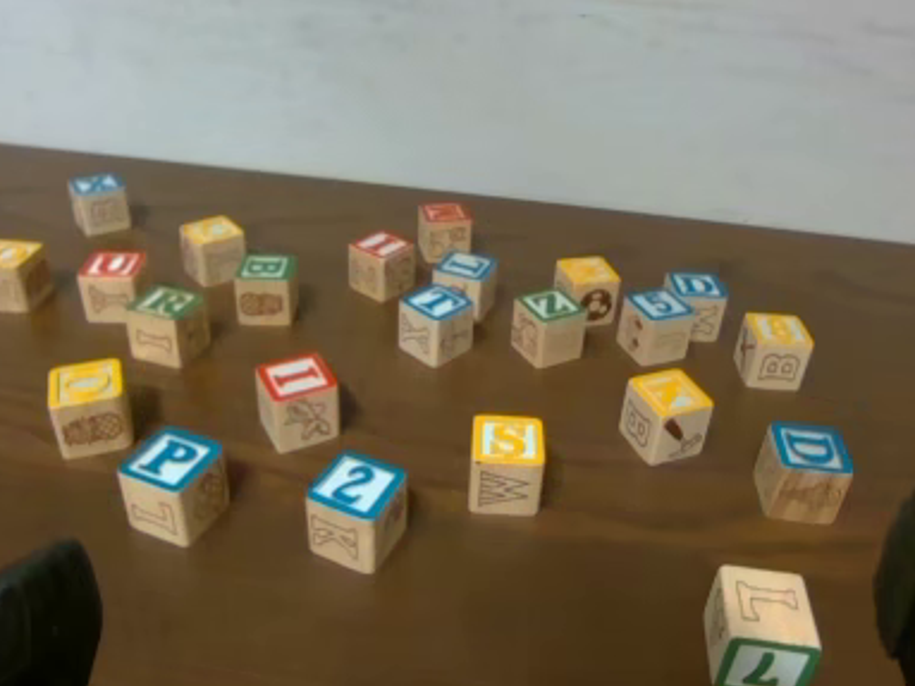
(1) Would it be wrong to say the gripper is to the right of the yellow block at x=89, y=381 in the wrist camera image?
Solution: No
(2) If the robot was trying to centre the yellow block at x=89, y=381, did its aim overshoot to the left?
Solution: No
